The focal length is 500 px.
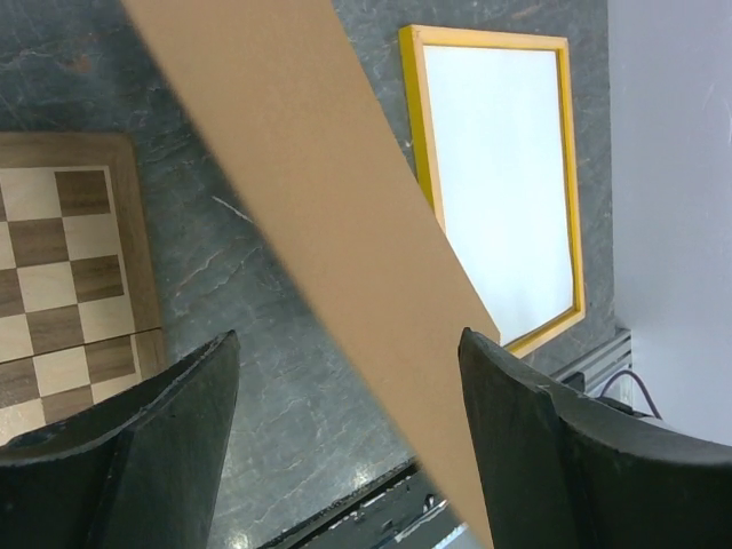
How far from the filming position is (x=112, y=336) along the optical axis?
351 millimetres

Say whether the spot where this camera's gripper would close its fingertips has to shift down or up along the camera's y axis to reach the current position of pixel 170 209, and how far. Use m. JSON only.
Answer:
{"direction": "up", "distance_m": 0.071}

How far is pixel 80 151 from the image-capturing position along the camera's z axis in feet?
1.085

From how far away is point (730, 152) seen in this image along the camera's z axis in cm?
80.2

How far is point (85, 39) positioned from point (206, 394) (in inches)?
13.73

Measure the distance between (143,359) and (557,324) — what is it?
0.624 metres

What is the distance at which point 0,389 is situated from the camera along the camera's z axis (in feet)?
1.013

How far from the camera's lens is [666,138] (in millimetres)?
863

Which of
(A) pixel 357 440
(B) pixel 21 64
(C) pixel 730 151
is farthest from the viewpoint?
(C) pixel 730 151

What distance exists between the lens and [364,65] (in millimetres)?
514

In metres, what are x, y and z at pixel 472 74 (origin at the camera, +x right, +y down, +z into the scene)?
(0.133, -0.250, 0.623)

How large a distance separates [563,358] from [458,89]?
482 millimetres

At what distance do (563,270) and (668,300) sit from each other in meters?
0.281

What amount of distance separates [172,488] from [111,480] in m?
0.025

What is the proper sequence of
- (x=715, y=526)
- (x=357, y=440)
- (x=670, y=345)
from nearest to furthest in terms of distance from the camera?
(x=715, y=526) < (x=357, y=440) < (x=670, y=345)

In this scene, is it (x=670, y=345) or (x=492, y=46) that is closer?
(x=492, y=46)

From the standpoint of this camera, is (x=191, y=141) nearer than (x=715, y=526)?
No

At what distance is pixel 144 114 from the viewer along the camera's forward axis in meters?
0.379

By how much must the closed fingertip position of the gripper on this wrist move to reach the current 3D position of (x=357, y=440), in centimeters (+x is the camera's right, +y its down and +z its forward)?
(-0.5, 16.4, 39.4)

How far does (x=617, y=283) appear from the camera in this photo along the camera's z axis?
97.6 centimetres

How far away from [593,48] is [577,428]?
91.7 centimetres

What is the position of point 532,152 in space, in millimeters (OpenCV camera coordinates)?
(241, -177, 724)

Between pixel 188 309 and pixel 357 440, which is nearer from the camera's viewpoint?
pixel 188 309

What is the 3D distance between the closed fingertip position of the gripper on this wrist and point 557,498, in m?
0.081

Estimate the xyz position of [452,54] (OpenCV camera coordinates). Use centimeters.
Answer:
(10.3, -26.3, 59.4)

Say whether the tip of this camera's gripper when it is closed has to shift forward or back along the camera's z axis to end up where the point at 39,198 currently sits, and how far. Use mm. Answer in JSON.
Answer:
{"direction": "forward", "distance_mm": 167}

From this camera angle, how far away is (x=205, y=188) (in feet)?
1.356
